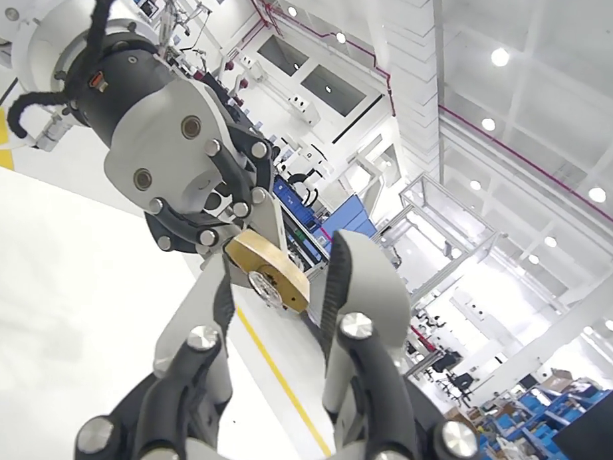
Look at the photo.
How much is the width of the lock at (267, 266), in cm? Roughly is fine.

It measures about 2 centimeters.

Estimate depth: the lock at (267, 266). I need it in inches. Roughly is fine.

Approximately 6 inches.

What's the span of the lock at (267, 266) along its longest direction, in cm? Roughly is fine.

It's about 5 centimeters long.

